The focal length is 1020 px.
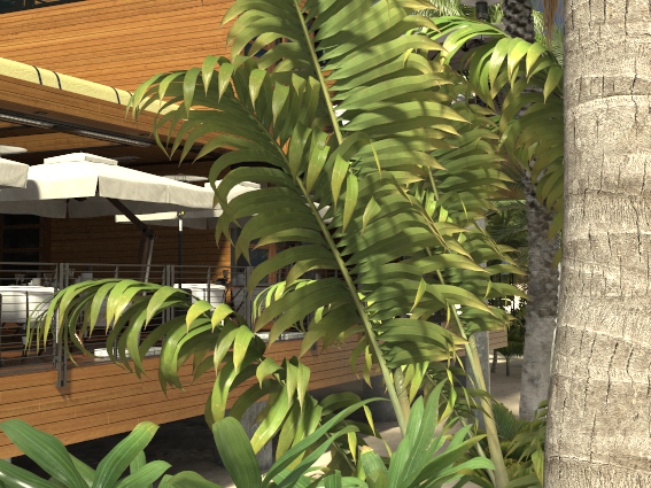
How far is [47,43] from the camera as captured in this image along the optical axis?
19.6 metres

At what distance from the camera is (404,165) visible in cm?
396

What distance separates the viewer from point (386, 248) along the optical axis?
3.73 meters

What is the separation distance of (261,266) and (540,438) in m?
2.87

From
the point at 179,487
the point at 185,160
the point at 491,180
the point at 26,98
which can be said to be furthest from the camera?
the point at 185,160

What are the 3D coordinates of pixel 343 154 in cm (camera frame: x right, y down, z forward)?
(6, -31, 356)

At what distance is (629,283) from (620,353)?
0.16 metres

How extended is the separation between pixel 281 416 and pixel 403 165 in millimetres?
1086

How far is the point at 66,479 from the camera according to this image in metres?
2.68

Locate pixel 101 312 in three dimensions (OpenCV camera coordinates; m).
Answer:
(-2.72, 0.83, 12.58)

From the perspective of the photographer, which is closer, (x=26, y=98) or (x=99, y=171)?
(x=99, y=171)

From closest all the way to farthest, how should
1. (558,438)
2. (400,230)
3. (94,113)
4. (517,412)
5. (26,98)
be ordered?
(558,438), (400,230), (26,98), (94,113), (517,412)

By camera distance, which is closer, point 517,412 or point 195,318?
point 195,318

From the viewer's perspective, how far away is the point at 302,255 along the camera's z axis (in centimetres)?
390

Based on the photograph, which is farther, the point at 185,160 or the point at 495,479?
the point at 185,160

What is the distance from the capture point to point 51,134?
16.8 metres

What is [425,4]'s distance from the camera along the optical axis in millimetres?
3628

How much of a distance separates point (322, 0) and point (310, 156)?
68 centimetres

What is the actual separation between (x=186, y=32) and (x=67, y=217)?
417 cm

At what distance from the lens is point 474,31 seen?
12.2 feet

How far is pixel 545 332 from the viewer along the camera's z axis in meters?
12.2

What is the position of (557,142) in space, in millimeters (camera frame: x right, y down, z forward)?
(1016, -442, 4414)

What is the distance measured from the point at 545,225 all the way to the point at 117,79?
9.69 metres
